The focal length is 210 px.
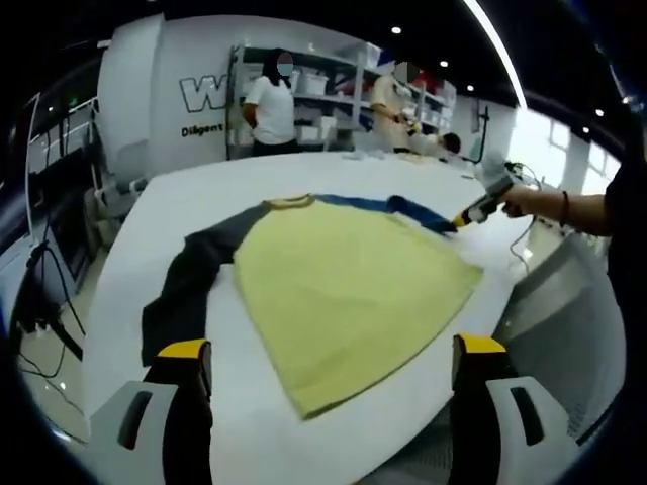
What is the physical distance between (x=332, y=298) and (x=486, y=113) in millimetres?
2499

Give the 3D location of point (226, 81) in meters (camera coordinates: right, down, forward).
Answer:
(-1.203, -1.920, 1.811)

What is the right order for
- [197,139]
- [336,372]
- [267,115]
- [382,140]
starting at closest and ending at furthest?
[336,372] < [267,115] < [382,140] < [197,139]

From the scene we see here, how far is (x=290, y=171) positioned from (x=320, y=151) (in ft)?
6.170

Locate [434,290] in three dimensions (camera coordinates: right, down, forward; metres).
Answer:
(0.157, 0.071, 0.286)

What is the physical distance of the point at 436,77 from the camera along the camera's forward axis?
3404 mm

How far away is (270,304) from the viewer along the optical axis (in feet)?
0.811

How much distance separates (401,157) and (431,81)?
3.983 m

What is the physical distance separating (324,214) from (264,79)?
4.765 feet

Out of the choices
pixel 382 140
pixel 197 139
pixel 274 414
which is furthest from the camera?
pixel 197 139

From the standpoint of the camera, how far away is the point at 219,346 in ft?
0.627

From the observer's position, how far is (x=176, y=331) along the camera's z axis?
0.185 metres

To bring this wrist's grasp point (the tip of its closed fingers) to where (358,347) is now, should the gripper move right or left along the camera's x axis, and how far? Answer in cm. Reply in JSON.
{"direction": "right", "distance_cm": 3.5}

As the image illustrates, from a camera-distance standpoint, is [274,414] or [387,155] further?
[387,155]

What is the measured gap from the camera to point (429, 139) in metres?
2.203

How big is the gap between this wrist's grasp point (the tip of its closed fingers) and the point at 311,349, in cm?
9.8

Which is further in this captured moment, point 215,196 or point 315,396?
point 215,196

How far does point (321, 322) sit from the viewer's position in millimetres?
232

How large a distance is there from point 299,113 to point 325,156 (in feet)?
6.548

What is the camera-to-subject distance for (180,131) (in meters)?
1.814

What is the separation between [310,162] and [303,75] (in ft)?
5.515

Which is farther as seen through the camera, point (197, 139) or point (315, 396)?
point (197, 139)

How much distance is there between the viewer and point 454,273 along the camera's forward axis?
1.055 feet

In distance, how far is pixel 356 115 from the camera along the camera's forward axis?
238.0 cm

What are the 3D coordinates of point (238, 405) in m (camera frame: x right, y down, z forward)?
(-0.081, 0.147, 0.140)

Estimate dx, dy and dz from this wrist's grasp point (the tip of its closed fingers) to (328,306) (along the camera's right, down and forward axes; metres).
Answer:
(0.003, 0.027, 0.128)

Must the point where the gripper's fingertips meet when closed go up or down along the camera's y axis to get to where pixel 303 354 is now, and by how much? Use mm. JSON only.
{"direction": "down", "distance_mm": 62}
